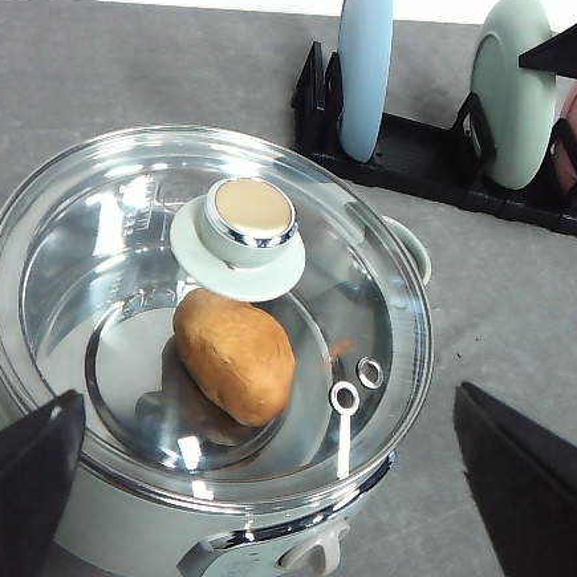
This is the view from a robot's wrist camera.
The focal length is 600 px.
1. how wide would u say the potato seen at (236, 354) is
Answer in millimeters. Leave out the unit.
61
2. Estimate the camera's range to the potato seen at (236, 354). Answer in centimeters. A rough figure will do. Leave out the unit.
35
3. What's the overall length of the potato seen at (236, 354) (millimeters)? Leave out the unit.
88
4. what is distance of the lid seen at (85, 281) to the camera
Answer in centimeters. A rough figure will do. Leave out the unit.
38
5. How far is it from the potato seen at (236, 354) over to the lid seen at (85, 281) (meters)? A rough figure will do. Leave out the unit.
0.11
